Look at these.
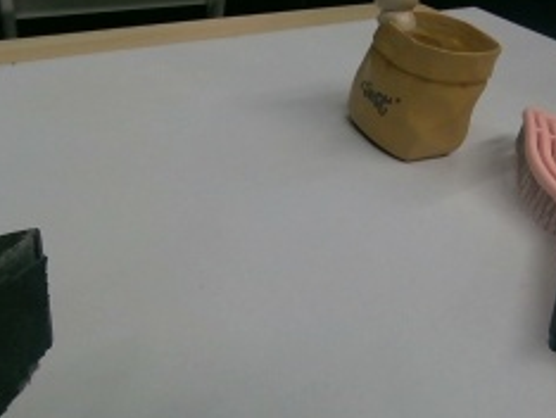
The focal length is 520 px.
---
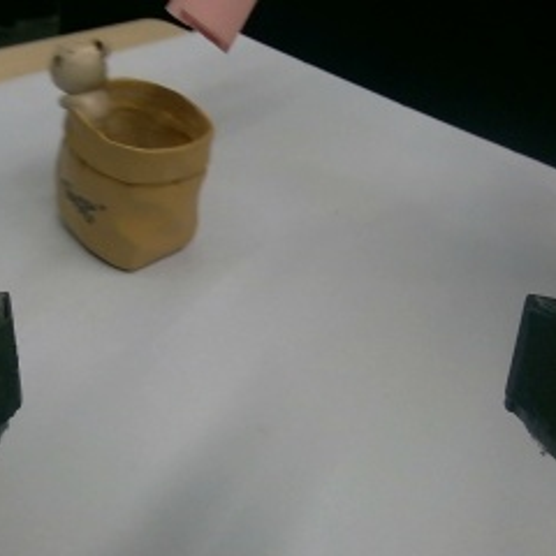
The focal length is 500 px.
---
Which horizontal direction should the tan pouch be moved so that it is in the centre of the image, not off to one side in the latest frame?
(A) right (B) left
(A)
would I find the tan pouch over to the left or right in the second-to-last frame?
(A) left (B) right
(B)
